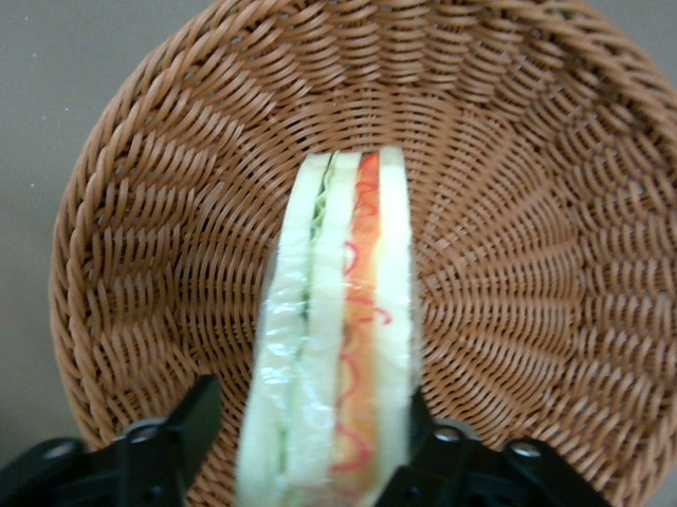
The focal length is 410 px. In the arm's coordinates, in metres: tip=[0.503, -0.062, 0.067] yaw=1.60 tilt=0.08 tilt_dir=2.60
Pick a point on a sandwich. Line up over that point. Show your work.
Sandwich: at (339, 349)
Going straight down, the gripper lands at: (310, 390)
Offset right in the image ≈ 0.011 m
Offset up in the image ≈ 0.024 m
Image right, in the arm's axes = (cos(yaw), sin(yaw)) = (cos(1.60), sin(1.60)) = (-0.029, 1.000)
Image up, in the arm's axes = (-sin(yaw), cos(yaw)) = (-1.000, -0.029)
Move = offset right * image right + offset up * image up = 0.011 * (-0.029, 1.000) + 0.024 * (-1.000, -0.029) = (-0.024, 0.010) m
Goal = tip + move = (0.503, -0.062) + (-0.024, 0.010) = (0.479, -0.052) m
Distance to move = sqrt((-0.024)^2 + 0.010^2) = 0.026 m
Lined up already (within 0.02 m)? 0.026 >= 0.02, so no
